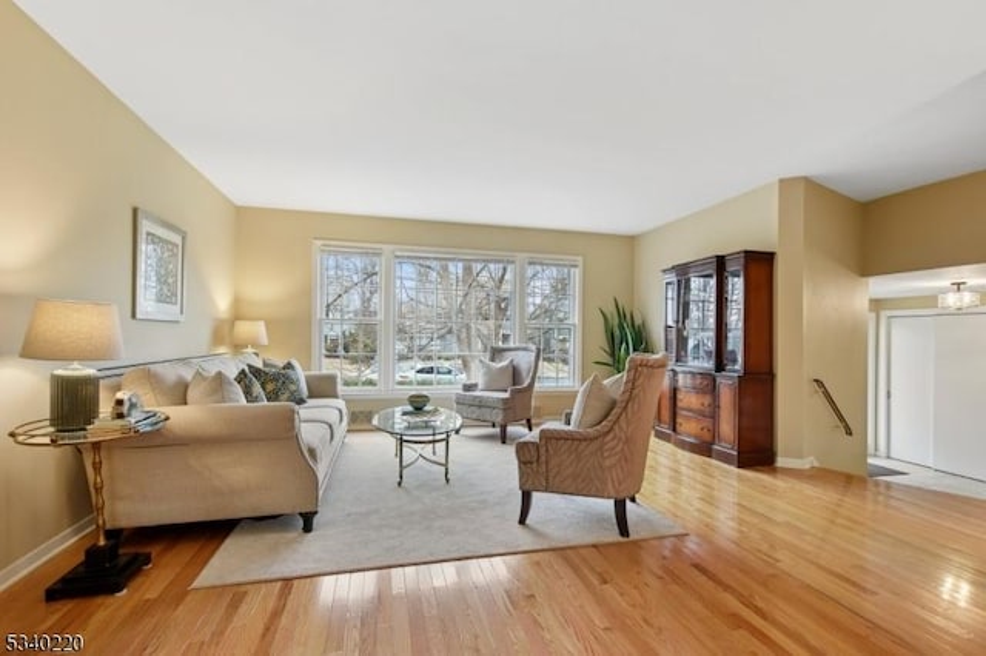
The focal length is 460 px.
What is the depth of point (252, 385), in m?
3.240
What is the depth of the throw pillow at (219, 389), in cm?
266.2
